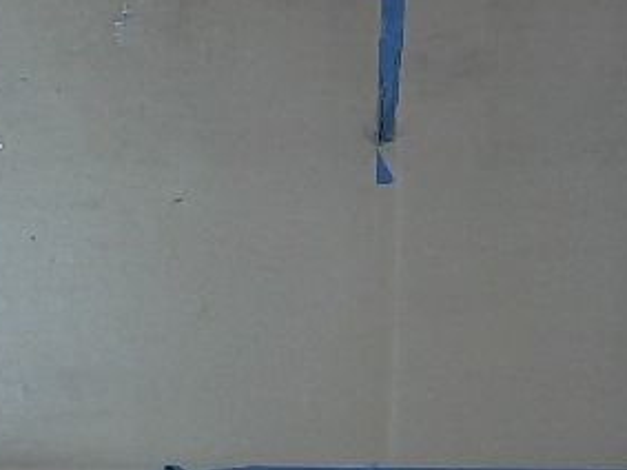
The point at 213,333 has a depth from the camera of 47 centimeters.
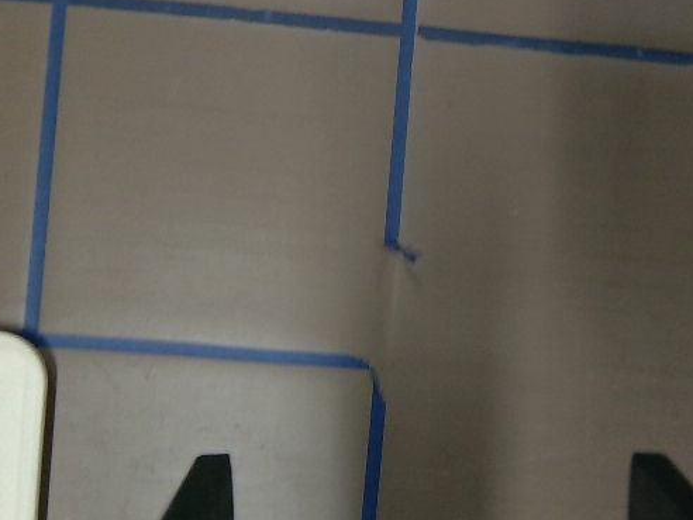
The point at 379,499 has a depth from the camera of 46 centimeters.
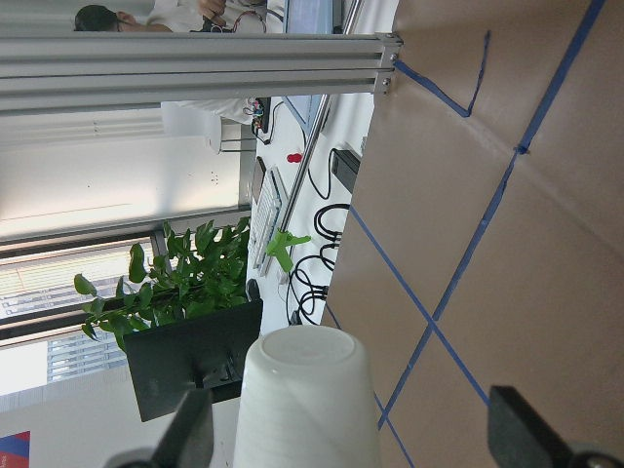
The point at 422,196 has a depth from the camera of 55 centimeters.
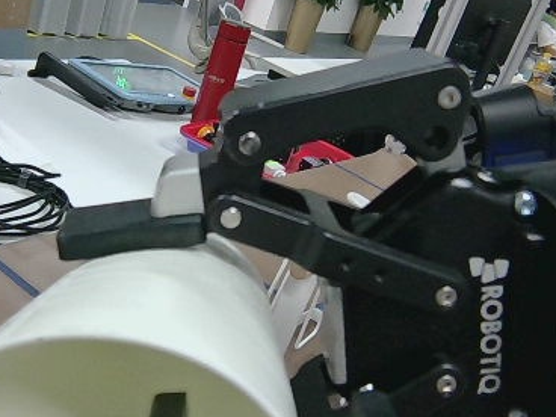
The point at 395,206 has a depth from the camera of 19 centimeters.
